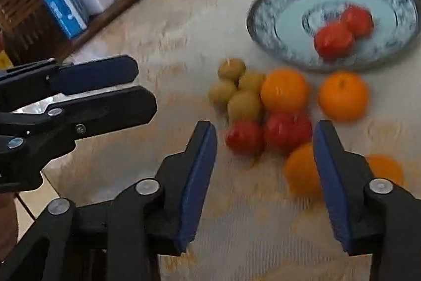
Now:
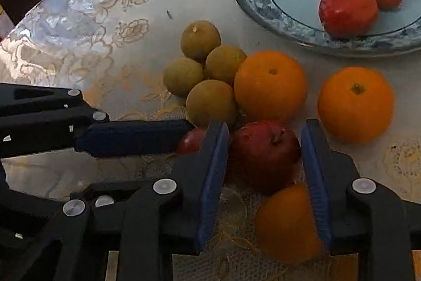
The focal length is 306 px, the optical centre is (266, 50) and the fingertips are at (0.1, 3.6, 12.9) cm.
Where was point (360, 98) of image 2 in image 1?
[343, 90]
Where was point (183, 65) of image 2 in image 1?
[223, 85]
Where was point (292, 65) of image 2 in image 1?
[298, 77]
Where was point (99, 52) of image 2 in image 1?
[146, 86]
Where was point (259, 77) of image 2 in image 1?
[277, 85]
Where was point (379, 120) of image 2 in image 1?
[357, 104]
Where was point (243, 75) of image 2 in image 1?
[266, 85]
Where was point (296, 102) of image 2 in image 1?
[303, 99]
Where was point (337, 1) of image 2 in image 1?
[325, 36]
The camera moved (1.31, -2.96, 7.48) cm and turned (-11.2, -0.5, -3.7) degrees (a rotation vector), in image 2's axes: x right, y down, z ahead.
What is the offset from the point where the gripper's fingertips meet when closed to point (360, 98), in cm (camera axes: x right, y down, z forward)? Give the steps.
Same point in image 1: (343, 90)
Lens distortion: small
With the camera's turn undone = (343, 90) rotated by (11.2, 0.5, 3.7) degrees = (344, 35)
Parallax in y = 35 − 98 = -63 px
Pixels from centre = 35 − 50 = -15 px
Depth = (focal length × move down − pixels from centre × move ahead) ÷ parallax = (306 × (-2.96) − (-15) × 7.48) ÷ (-63) = (-905.76 − (-112.2)) ÷ (-63) = -793.56 ÷ (-63) = 12.6 cm
Right of the camera ≈ 4.0 cm
Down from the camera ≈ 2.1 cm
From the fingertips = (right, down, depth) − fingertips = (4.0, 2.1, 12.6) − (0.1, 3.6, 12.9) = (3.9, -1.5, -0.3) cm
Is that point where the fingertips would close? maybe
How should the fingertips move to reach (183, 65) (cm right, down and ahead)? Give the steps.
Same point in image 1: (223, 85)
Lens distortion: small
With the camera's turn undone = (223, 85) rotated by (11.2, 0.5, 3.7) degrees = (226, 22)
Parallax in x = 226 − 183 = 43 px
Pixels from centre = 226 − 266 = -40 px
Depth = (focal length × move right − pixels from centre × move ahead) ÷ parallax = (306 × 1.31 − (-40) × 7.48) ÷ 43 = (400.86 − (-299.2)) ÷ 43 = 700.06 ÷ 43 = 16.3 cm
Right of the camera = (x − centre x) × depth ÷ focal length = (183 − 266) × 16.3 ÷ 306 = -4.4 cm
Down from the camera = (y − centre y) × depth ÷ focal length = (65 − 50) × 16.3 ÷ 306 = 0.8 cm
From the fingertips = (right, down, depth) − fingertips = (-4.4, 0.8, 16.3) − (0.1, 3.6, 12.9) = (-4.5, -2.8, 3.4) cm
Is that point where the fingertips would close? no
